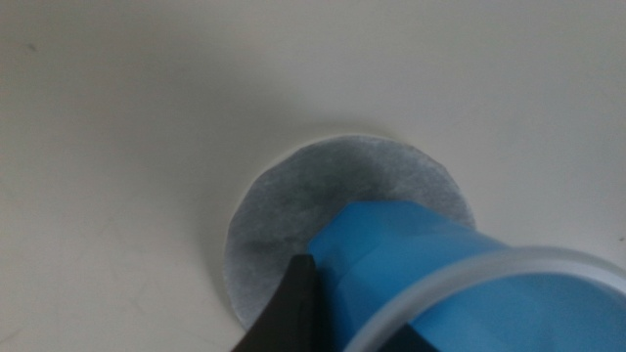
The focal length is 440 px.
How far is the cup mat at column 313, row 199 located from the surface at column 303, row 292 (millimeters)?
51mm.
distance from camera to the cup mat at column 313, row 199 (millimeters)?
141mm.
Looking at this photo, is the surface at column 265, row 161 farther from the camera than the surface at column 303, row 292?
Yes.
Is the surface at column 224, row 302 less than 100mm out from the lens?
No.
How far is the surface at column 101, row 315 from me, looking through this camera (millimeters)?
151mm.
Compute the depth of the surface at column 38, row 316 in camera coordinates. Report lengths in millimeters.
149mm.
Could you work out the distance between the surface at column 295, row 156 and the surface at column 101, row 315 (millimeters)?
86mm.
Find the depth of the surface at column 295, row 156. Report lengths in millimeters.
139mm.
